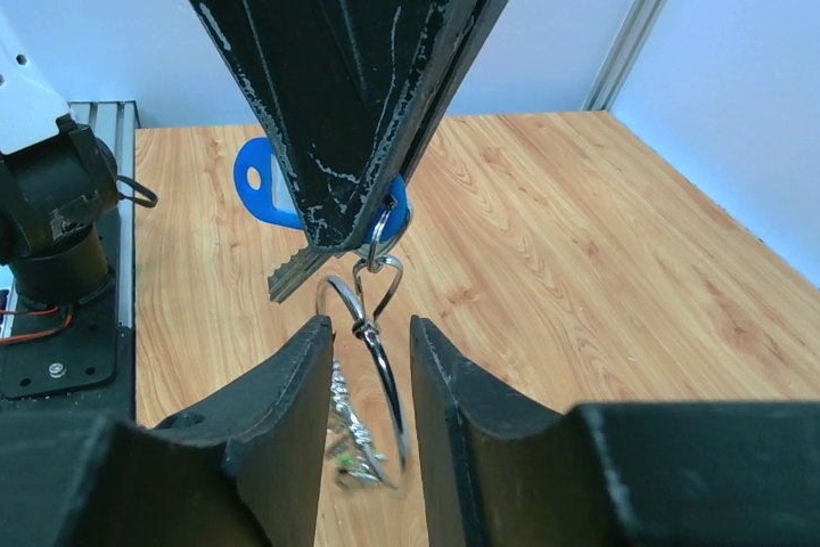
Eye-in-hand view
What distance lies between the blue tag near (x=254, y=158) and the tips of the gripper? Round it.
6 centimetres

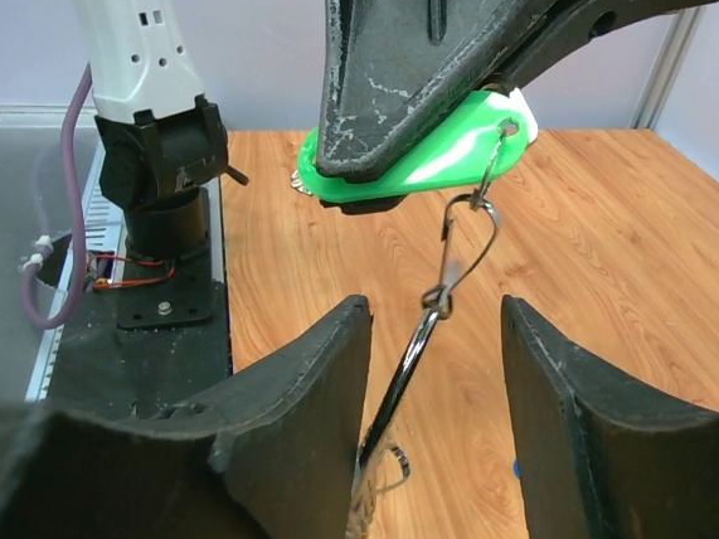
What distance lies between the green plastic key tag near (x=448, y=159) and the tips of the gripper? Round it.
6 centimetres

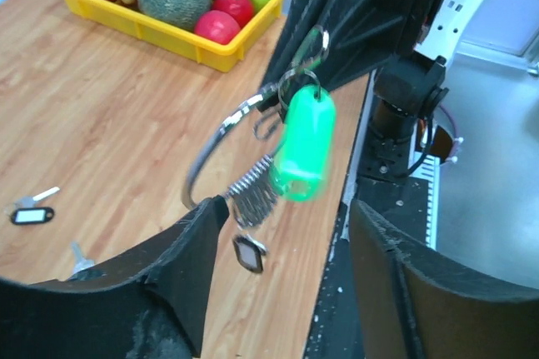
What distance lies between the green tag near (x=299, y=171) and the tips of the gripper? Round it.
2 centimetres

